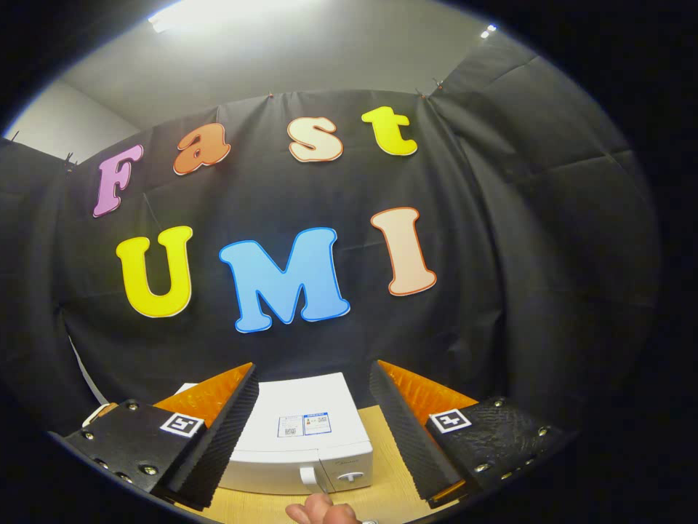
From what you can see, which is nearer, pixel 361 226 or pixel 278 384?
pixel 278 384

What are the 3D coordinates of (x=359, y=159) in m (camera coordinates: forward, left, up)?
(0.722, -0.045, 0.386)

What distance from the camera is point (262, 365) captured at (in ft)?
2.005

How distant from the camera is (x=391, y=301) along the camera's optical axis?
696mm

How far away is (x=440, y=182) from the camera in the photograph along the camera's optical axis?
748mm

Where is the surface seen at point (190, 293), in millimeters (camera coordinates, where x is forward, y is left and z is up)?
(587, 467, -105)

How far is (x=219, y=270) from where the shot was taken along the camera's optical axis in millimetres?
612

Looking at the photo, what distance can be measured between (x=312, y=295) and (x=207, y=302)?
1.028 ft

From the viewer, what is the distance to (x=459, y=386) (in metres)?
0.714

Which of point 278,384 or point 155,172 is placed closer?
point 278,384

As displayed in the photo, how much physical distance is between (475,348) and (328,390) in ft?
1.880

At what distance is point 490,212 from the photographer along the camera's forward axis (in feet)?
2.169

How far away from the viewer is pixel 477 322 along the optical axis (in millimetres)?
707

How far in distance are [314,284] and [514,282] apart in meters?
0.616

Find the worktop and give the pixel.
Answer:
[385,466]

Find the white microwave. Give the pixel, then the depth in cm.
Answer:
(302, 437), 26.6 cm

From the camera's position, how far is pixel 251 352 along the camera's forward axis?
0.609 m

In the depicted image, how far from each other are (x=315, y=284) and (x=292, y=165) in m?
0.428
